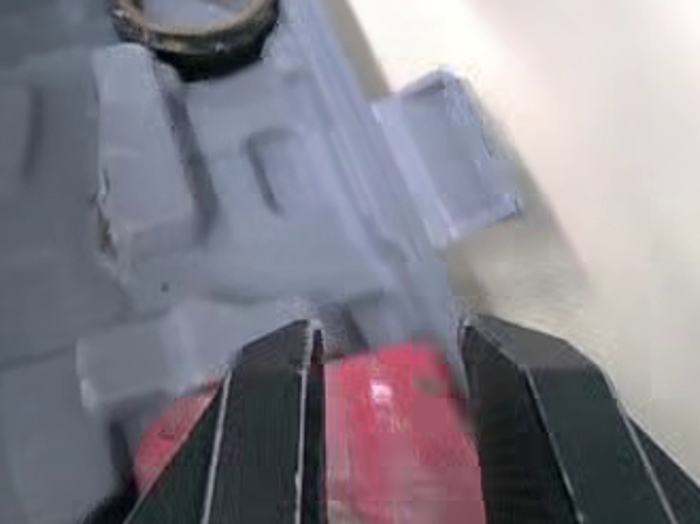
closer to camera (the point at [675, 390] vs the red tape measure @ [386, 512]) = red tape measure @ [386, 512]
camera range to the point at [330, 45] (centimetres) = 20.5
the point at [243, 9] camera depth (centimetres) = 20.9
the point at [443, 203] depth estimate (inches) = 7.2
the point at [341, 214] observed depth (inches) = 7.2
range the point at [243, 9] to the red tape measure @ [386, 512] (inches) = 5.1
